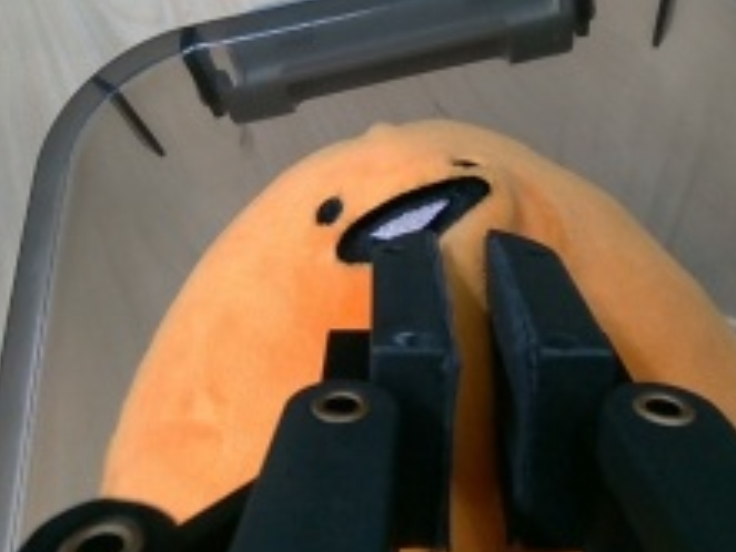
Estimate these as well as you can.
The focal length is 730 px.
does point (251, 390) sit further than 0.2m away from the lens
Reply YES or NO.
NO
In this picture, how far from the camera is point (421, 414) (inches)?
roughly 3.0in
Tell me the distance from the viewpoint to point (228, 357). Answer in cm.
roughly 10.1cm
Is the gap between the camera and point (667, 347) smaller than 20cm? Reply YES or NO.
YES
